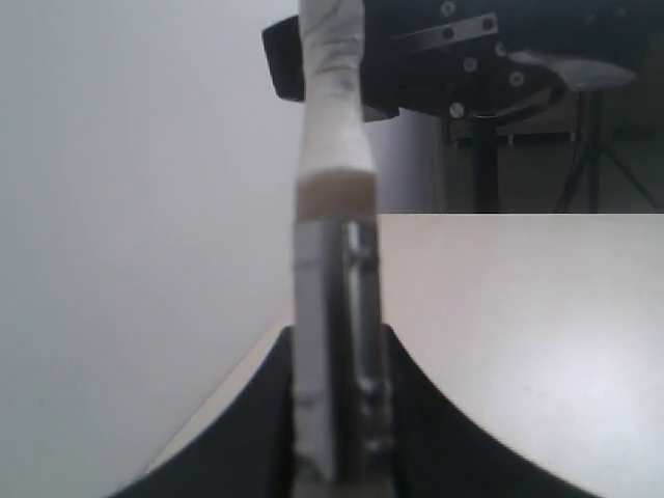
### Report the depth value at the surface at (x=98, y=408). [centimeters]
44.8 cm

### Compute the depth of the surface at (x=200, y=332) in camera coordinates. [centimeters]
57.1 cm

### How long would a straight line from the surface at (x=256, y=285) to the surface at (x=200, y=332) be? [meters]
0.119 m

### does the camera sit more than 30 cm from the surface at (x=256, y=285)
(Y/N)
Y

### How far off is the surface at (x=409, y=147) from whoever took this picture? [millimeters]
1347 mm

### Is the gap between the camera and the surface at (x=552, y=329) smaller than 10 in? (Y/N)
N

